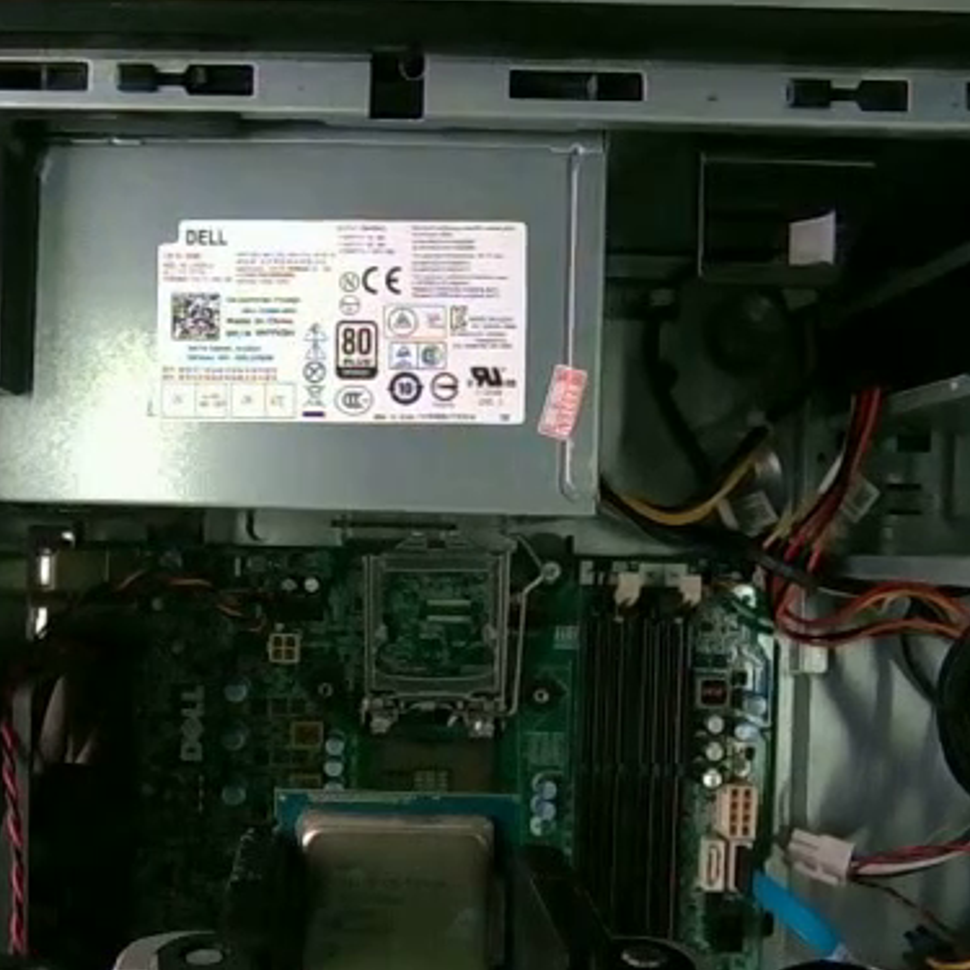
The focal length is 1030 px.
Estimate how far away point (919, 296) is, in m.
0.298
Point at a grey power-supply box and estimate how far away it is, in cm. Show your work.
Position in the image: (293, 316)
Endpoints: (36, 313), (597, 326)
Span in pixels = sqrt((597 - 36)^2 + (326 - 313)^2) = 561 px
Physical span ≈ 11.9 cm
Depth = focal length * physical span / span in pixels = 1030 * 11.9 / 561 = 21.8 cm
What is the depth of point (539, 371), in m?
0.215
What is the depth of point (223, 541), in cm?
36.6
